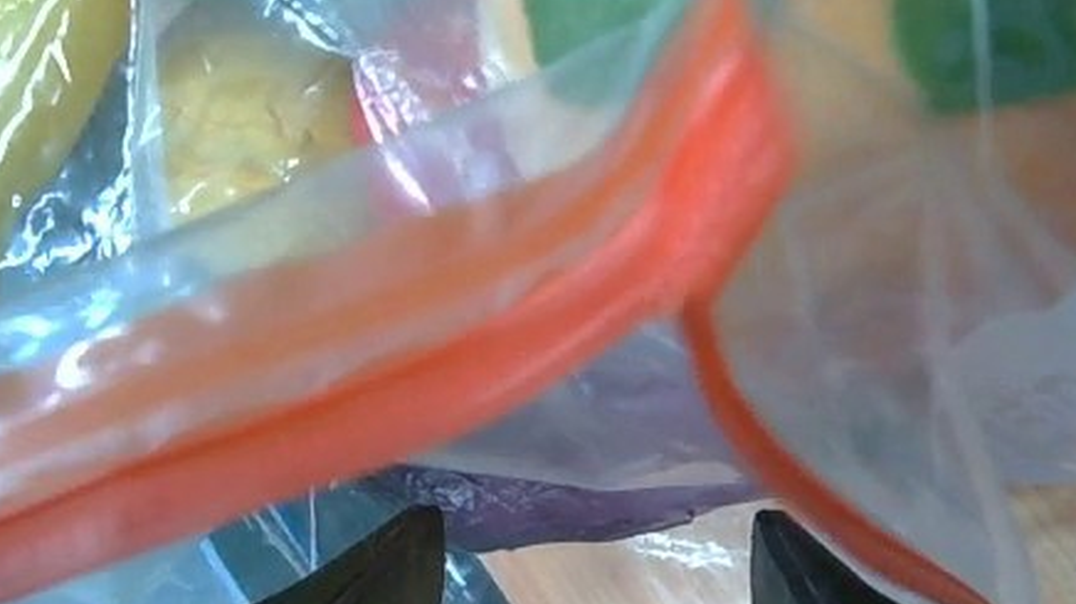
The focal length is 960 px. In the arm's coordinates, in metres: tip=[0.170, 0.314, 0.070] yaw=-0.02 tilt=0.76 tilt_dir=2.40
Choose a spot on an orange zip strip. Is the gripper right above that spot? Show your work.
Orange zip strip: pixel (378, 405)
Spot straight below the gripper: (769, 418)
Error right in the image ≈ 0.007 m (measured parallel to the ground, though from here the point appears left of the landing spot)
Error up in the image ≈ 0.038 m
Image right, in the arm's axes = (cos(yaw), sin(yaw)) = (cos(-0.02), sin(-0.02)) = (1.000, -0.020)
Image up, in the arm's axes = (-sin(yaw), cos(yaw)) = (0.020, 1.000)
Move = error right × image right + error up × image up = 0.007 × (1.000, -0.020) + 0.038 × (0.020, 1.000) = (0.008, 0.038) m
Target = tip + move = (0.170, 0.314) + (0.008, 0.038) = (0.178, 0.352) m
Distance to move = √(0.008² + 0.038²) = 0.039 m
Lined up (within 0.02 m)? 0.039 ≥ 0.02, so no
